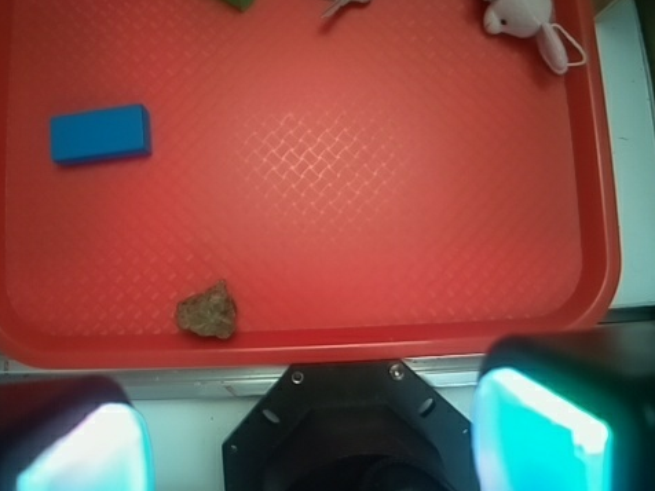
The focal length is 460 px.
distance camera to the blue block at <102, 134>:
28 centimeters
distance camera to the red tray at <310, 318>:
29 centimeters
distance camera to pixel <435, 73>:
30 centimeters
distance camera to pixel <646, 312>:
31 centimeters
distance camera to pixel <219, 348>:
27 centimeters
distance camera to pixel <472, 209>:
30 centimeters
